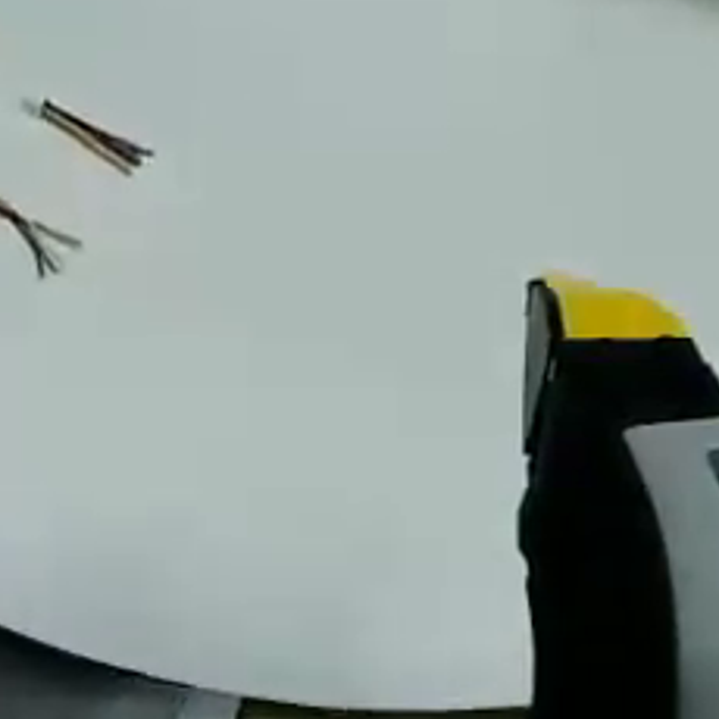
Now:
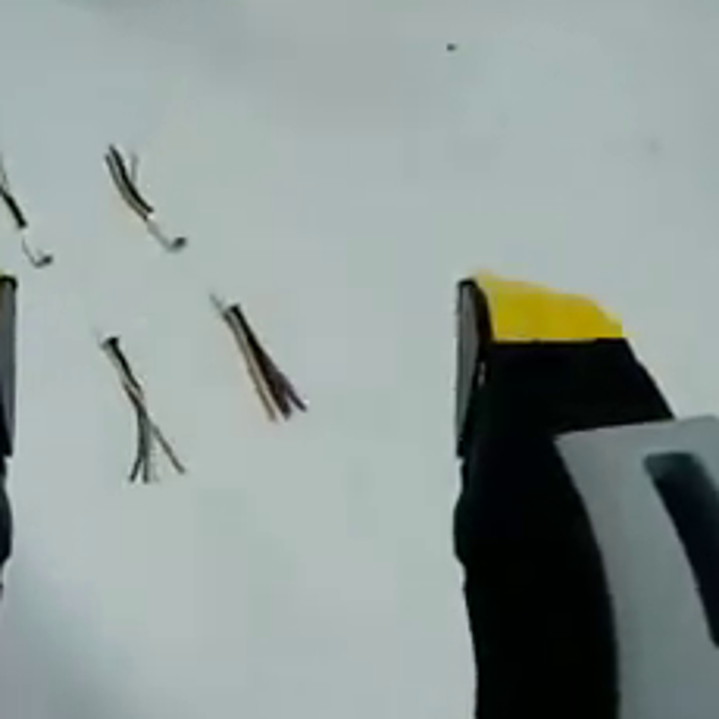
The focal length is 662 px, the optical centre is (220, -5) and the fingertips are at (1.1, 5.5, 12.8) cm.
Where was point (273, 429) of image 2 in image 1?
[133, 182]
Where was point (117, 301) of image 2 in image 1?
out of view
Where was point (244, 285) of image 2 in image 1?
[45, 83]
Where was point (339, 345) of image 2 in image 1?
[152, 98]
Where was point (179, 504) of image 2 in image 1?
[86, 279]
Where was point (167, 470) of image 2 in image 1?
[65, 255]
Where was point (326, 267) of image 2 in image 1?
[109, 49]
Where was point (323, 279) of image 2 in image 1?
[111, 58]
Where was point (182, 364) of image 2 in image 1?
[28, 166]
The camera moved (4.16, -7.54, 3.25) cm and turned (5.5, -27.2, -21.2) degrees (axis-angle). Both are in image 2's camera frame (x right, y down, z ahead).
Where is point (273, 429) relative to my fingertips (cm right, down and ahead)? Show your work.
In image 1: (133, 182)
Lens distortion: too large to triangulate
Estimated depth ≈ 25.1 cm
Right of the camera ≈ 2.4 cm
Down from the camera ≈ 19.6 cm
Offset = (right, down, depth) − fingertips = (2.4, 19.6, 25.1) − (1.1, 5.5, 12.8) = (1.3, 14.1, 12.3) cm
Would the fingertips close on that exact spot? no
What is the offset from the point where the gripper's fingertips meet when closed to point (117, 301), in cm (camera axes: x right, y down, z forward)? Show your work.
In image 1: out of view, so can't triangulate
Estimated depth ≈ 31.1 cm
Right of the camera ≈ -5.3 cm
Down from the camera ≈ 15.8 cm
Offset = (right, down, depth) − fingertips = (-5.3, 15.8, 31.1) − (1.1, 5.5, 12.8) = (-6.4, 10.3, 18.3) cm
Would the fingertips close on that exact spot? no
